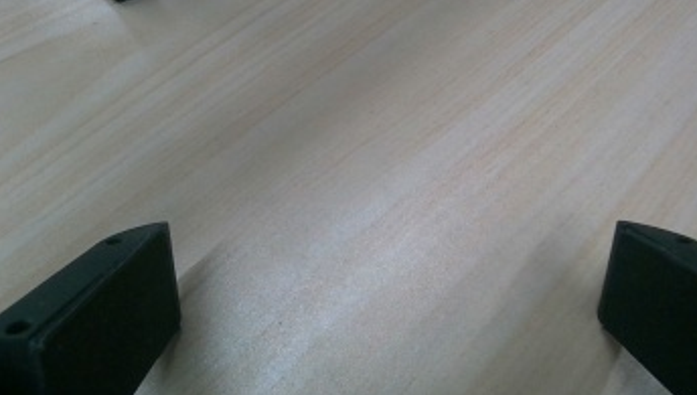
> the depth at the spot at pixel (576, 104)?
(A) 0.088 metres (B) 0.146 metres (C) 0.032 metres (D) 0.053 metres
B
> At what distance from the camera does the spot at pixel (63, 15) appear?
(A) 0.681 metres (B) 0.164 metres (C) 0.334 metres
B
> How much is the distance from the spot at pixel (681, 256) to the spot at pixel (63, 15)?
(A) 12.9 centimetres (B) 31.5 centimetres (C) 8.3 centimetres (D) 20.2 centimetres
D
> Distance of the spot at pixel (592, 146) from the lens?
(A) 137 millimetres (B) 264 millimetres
A
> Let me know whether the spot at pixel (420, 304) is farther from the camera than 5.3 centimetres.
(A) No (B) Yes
B
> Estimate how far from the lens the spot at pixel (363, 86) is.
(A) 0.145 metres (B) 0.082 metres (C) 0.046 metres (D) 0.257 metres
A
